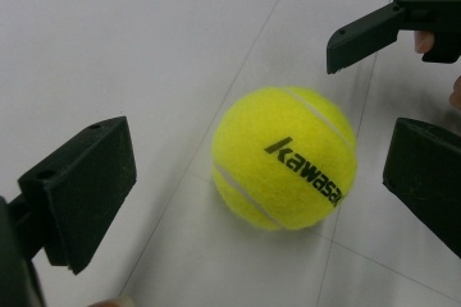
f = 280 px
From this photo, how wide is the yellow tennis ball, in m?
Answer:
I'd estimate 0.061m.
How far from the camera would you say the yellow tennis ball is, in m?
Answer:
I'd say 0.102m.
